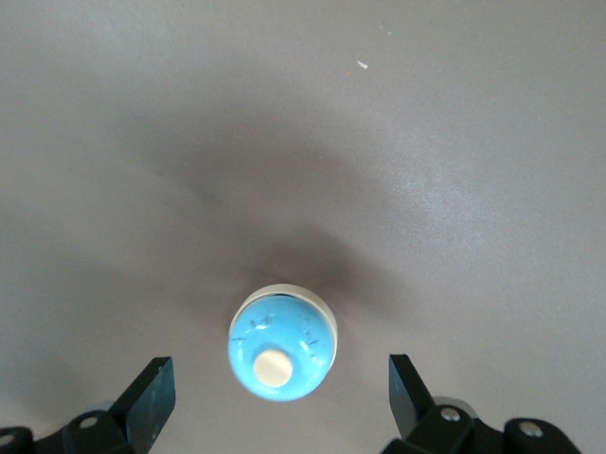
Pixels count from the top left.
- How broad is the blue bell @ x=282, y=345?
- That'd be about 6.1 cm.
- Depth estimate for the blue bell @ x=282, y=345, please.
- Around 18.5 cm.
